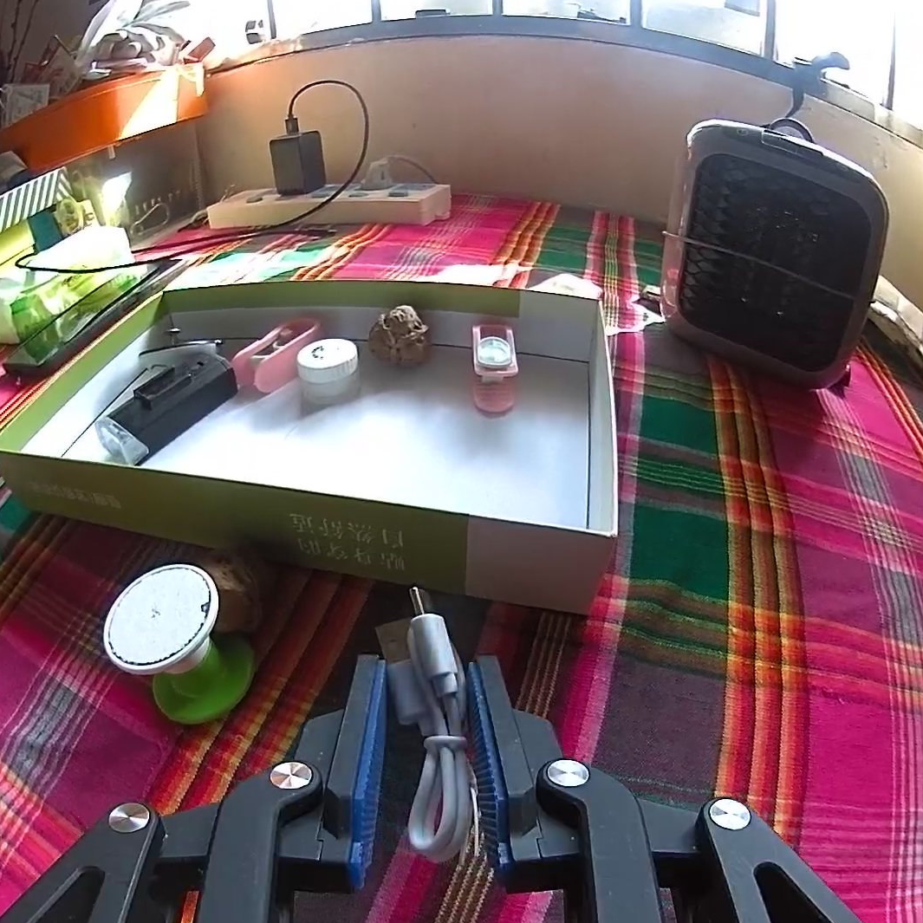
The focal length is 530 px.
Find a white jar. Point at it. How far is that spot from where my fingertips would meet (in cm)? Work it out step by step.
Where the fingertips would meet: pixel (425, 685), depth ≈ 12.9 cm
White jar: pixel (328, 365), depth ≈ 21.4 cm
Forward = object depth − fingertip depth = 21.4 − 12.9 = 8.5 cm
Right of the fingertips ≈ -4.0 cm
Down from the fingertips ≈ -10.9 cm
Total distance = √(forward² + right² + down²) = √(8.5² + (-4.0)² + (-10.9)²) = 14.4 cm
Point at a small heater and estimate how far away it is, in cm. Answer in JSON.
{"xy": [776, 252], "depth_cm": 18.8}
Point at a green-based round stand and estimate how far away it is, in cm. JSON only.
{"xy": [174, 638], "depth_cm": 11.7}
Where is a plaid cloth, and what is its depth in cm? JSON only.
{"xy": [815, 564], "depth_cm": 15.9}
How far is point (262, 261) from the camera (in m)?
0.372
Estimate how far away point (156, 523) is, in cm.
17.2
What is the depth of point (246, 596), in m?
0.140
